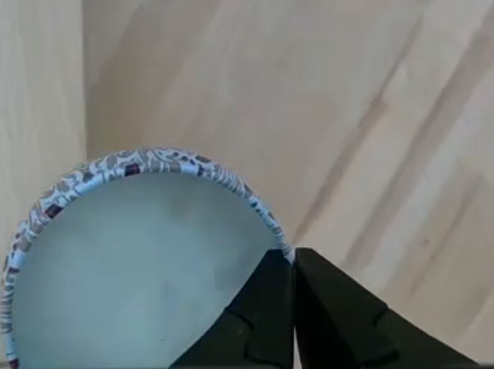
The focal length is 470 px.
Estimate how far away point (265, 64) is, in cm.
35.2
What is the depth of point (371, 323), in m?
0.069
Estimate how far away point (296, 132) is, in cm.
36.3
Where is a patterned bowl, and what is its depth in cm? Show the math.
Position in the image: (145, 236)
Opposite edges: (9, 362), (231, 172)
Size in pixels = sqrt((231 - 9)^2 + (362 - 172)^2) = 292 px
Real size ≈ 5.9 cm
Depth = focal length * real size / size in pixels = 470 * 5.9 / 292 = 9.5 cm
